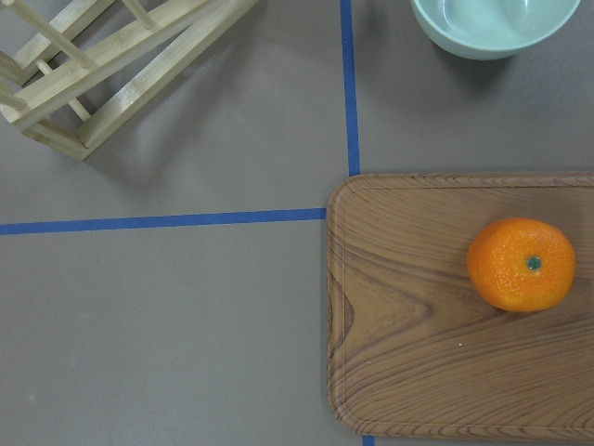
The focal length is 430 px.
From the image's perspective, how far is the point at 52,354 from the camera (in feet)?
1.286

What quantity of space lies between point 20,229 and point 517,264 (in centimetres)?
42.9

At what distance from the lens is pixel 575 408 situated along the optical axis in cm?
33.6

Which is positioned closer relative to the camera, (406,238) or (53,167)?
(406,238)

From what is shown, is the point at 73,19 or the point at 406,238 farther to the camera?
the point at 73,19

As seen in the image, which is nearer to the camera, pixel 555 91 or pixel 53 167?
pixel 555 91

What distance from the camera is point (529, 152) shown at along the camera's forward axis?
1.215 feet

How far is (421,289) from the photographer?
0.356 meters

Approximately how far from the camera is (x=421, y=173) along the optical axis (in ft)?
1.238

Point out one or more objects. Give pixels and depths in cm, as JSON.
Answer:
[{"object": "wooden rack", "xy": [111, 65], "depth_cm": 33.7}]

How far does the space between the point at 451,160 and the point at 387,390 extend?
20.2 cm

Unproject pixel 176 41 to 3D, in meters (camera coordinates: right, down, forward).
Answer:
(-0.110, -0.167, 0.392)

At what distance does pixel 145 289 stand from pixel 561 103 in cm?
40.1

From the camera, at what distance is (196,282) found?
1.267ft

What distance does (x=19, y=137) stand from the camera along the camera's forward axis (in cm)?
41.6

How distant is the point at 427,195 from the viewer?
363 millimetres

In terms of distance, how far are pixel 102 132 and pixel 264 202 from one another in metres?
0.163

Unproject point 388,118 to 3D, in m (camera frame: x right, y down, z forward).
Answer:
(0.081, -0.095, 0.385)
